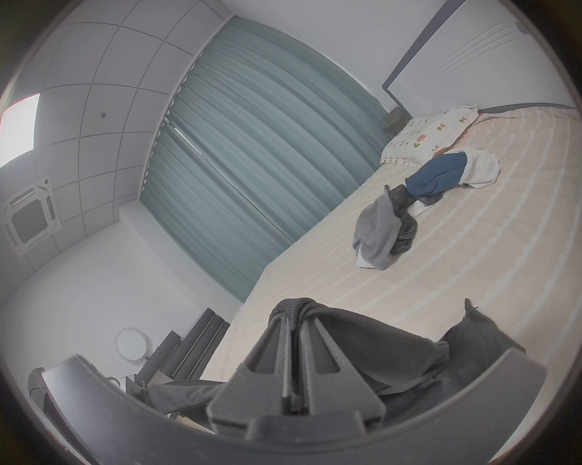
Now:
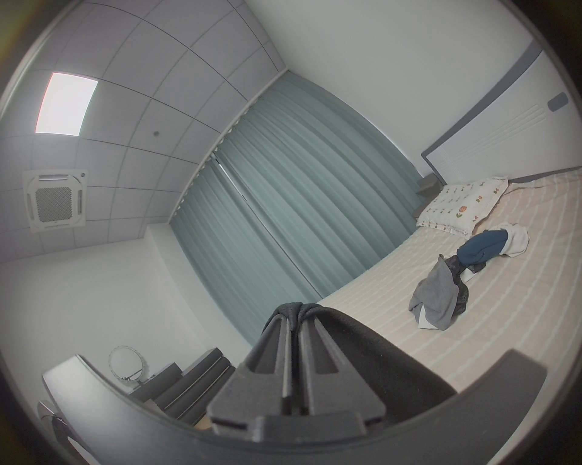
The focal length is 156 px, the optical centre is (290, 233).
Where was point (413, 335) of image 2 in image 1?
[352, 275]
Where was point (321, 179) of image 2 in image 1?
[277, 123]
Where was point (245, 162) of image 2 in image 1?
[199, 118]
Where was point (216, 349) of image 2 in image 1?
[209, 309]
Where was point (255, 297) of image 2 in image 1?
[232, 253]
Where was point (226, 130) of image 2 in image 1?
[175, 91]
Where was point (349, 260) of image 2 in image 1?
[314, 203]
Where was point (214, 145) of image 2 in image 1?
[165, 109]
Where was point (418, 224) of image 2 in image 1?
[381, 161]
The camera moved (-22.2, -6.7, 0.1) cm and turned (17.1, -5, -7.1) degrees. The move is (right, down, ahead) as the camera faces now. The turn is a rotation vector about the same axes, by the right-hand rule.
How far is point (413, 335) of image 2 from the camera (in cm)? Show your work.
Same point in image 1: (352, 275)
Lens distortion: too large to triangulate
Depth by eye: about 40.2 cm
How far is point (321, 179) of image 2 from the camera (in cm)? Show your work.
Same point in image 1: (277, 123)
Lens distortion: too large to triangulate
Depth by eye: about 162.6 cm
